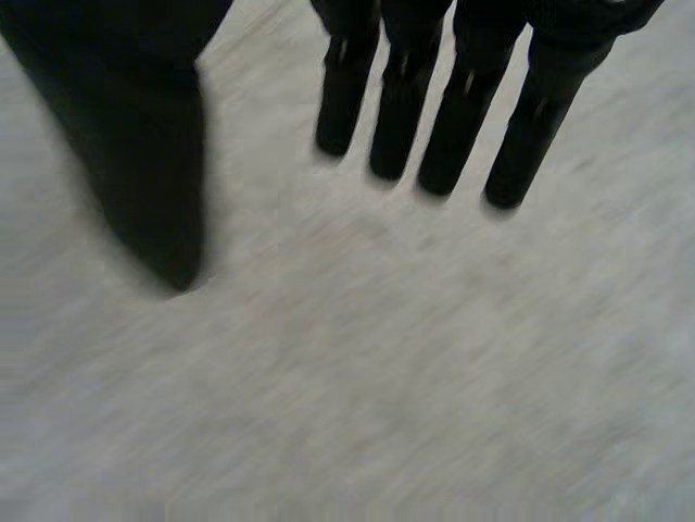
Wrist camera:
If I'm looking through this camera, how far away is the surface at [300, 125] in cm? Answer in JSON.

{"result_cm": 57.2}

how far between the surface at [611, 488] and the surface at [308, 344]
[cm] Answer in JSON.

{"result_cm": 40.7}

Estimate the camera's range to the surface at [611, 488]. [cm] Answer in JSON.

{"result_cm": 51.4}

